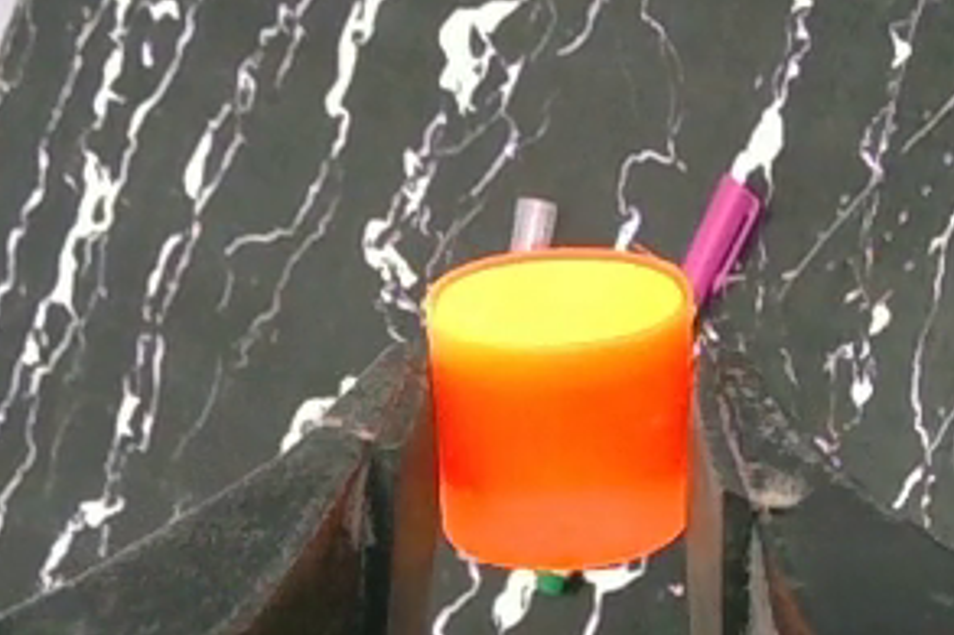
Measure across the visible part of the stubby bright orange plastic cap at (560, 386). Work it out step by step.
Real size: about 3.3 cm
Endpoints: (560, 252), (560, 568)
Apparent size = 568 - 252 = 316 px
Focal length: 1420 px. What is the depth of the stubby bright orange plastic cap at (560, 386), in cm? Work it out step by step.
Distance = focal length * real size / apparent size = 1420 * 3.3 / 316 = 14.8 cm
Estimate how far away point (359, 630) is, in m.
0.095
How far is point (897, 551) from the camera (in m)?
0.090
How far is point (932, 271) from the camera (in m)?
0.412
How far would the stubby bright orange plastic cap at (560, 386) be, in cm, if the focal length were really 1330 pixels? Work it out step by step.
Distance = focal length * real size / apparent size = 1330 * 3.3 / 316 = 13.9 cm
